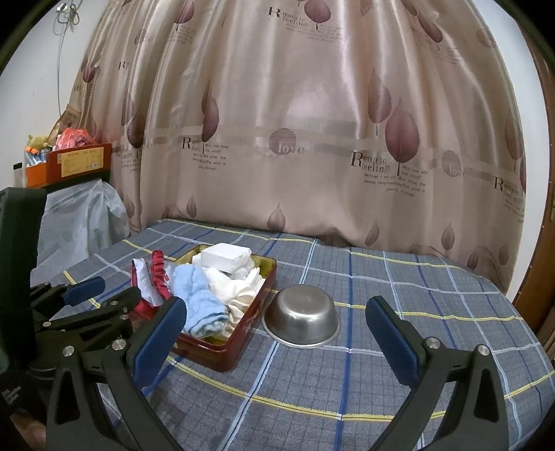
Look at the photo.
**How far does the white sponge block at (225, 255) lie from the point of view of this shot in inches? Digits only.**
14.2

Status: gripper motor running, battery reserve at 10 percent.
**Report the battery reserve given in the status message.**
The battery reserve is 10 percent.

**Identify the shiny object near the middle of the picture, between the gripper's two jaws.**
It is an upside-down metal bowl.

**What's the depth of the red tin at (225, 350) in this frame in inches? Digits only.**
8.1

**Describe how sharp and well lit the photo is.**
The photo is evenly lit and mostly in clear focus.

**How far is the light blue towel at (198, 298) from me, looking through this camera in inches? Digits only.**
10.5

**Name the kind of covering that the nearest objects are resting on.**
A checked cloth

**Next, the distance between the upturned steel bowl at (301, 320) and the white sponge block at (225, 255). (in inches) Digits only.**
6.7

